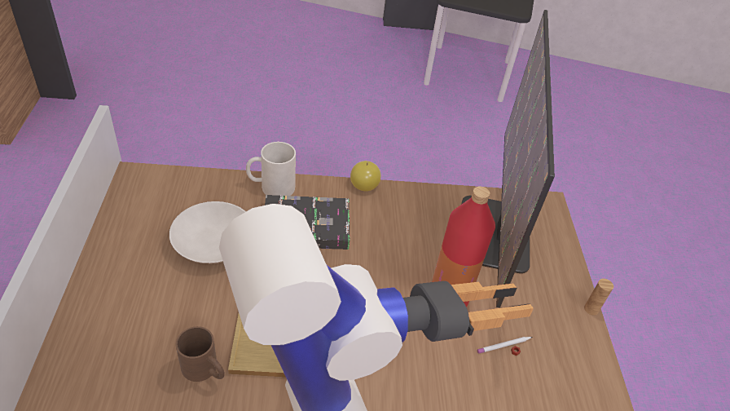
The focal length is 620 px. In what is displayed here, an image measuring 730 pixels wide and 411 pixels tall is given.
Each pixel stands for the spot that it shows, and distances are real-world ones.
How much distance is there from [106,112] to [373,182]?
2.099ft

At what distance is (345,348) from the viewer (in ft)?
2.63

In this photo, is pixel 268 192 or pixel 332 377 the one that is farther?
pixel 268 192

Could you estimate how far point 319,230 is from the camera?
1.41 metres

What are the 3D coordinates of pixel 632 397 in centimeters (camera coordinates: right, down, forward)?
(86.2, 61.8, 200.9)

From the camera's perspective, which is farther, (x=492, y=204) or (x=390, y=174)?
(x=390, y=174)

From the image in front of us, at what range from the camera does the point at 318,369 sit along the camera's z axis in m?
0.82

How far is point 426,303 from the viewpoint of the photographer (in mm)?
902

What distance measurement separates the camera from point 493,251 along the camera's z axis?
1437 millimetres

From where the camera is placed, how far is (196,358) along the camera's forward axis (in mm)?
1097

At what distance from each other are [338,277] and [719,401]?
71.28 inches

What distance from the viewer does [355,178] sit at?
1.51 meters

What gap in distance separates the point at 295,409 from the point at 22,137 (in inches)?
86.02

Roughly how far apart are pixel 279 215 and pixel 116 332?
67.6cm

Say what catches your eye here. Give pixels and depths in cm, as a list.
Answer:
- monitor [524,166]: 123.0 cm
- mug [196,346]: 118.2 cm
- bottle [466,240]: 116.0 cm

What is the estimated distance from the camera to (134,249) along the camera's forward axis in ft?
4.45

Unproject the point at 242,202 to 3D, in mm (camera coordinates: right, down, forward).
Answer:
(-292, -7, 1487)
